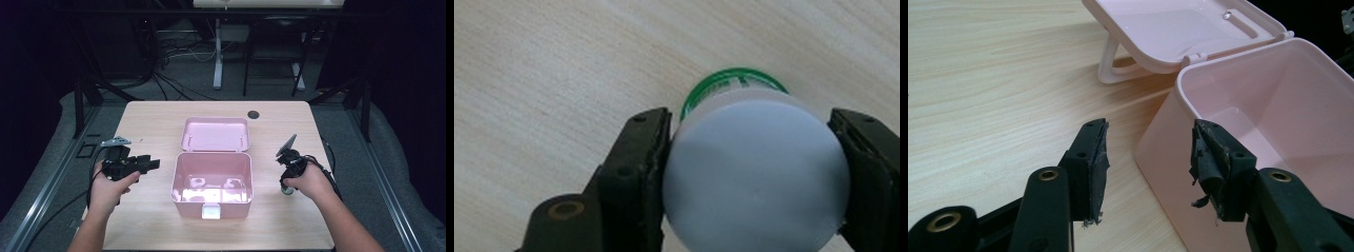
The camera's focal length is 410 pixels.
deeper object, the point at (492, 100) vs the small white-capped bottle at (753, 194)	point at (492, 100)
lens-to-point at (490, 17) distance (centimeters)	13.4
point-to-point distance the small white-capped bottle at (753, 194)–the point at (522, 219) (centimeters)	10.4
the point at (522, 219) vs the point at (741, 66) nearer camera	point at (741, 66)
the point at (531, 235) depth (from camera) (centimeters)	6.4
the point at (777, 239) distance from viewpoint (centimeters)	8.1
the point at (535, 200) distance to camera (centimeters)	15.1
